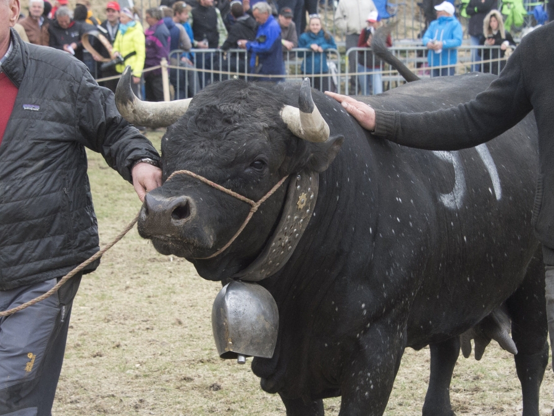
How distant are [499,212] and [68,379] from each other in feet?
9.45

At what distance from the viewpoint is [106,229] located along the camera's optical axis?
10.4m

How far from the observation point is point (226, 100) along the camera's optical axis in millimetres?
4002

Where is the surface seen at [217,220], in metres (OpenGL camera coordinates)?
(-0.20, -0.04, -3.75)

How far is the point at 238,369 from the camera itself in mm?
6769

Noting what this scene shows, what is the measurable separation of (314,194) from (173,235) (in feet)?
2.16

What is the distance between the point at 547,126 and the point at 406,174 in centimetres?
68

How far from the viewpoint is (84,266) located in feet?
13.0

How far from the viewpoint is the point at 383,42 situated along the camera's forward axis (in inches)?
227

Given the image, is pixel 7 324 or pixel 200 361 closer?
pixel 7 324

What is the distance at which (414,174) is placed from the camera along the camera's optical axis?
15.1 ft

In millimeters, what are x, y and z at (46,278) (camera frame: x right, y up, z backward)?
(-812, -248, -3946)

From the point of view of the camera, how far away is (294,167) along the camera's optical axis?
13.3ft

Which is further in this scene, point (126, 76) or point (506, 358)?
point (506, 358)

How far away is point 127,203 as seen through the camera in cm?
1164

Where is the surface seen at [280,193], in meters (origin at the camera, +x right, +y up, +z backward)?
(0.01, 0.05, -4.02)

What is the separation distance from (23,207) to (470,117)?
1748 mm

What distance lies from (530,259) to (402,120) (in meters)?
1.20

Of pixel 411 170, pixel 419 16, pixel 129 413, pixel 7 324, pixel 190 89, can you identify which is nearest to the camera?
pixel 7 324

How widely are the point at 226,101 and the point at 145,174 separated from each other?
384 millimetres

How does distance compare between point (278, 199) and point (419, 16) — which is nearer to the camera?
point (278, 199)

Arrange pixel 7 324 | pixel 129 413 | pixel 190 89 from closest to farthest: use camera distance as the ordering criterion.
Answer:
1. pixel 7 324
2. pixel 129 413
3. pixel 190 89

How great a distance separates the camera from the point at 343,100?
14.9ft
